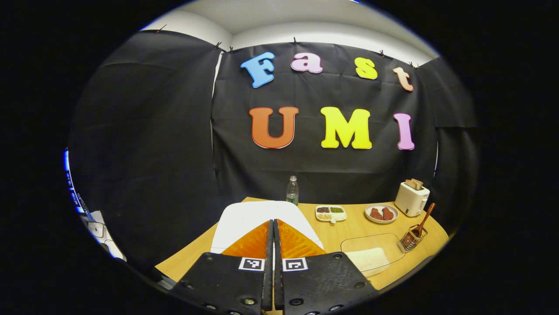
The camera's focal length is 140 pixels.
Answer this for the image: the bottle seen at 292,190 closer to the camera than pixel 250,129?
Yep
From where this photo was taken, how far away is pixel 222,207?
The z-distance from the camera to pixel 222,207 is 35.7 inches.
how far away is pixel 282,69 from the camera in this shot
Looking through the camera, pixel 282,69 is about 30.5 inches away.
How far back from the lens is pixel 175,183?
Pixel 175,183 is at a depth of 24.4 inches.
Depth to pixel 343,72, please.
The depth at pixel 343,72 is 27.6 inches.
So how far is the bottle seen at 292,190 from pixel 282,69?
Between the bottle seen at 292,190 and pixel 282,69, the distance is 34.5 inches.
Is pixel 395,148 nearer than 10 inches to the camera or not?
Nope
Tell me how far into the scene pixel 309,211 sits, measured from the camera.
The image puts pixel 309,211 at a depth of 25.1 inches.
